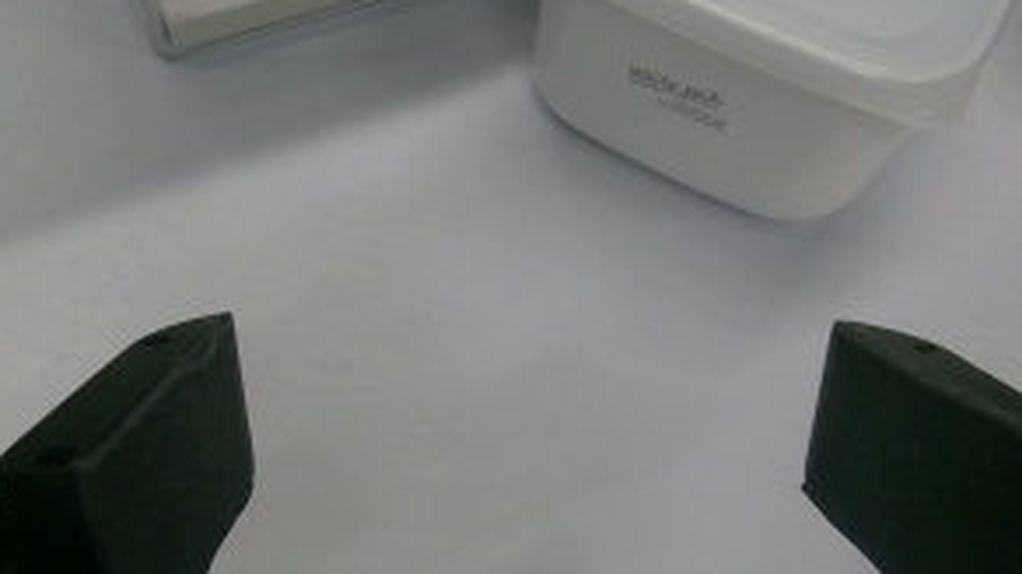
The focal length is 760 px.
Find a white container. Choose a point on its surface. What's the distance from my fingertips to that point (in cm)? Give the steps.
Where the fingertips would meet: pixel (513, 348), depth ≈ 10.8 cm
White container: pixel (768, 82), depth ≈ 17.9 cm
Ahead = object depth − fingertip depth = 17.9 − 10.8 = 7.1 cm
Right of the fingertips ≈ 6.4 cm
Down from the fingertips ≈ -6.6 cm
Straight-line distance = √(ahead² + right² + down²) = √(7.1² + 6.4² + (-6.6)²) = 11.6 cm
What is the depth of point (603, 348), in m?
0.205
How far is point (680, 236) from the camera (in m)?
0.222
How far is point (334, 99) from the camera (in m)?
0.235
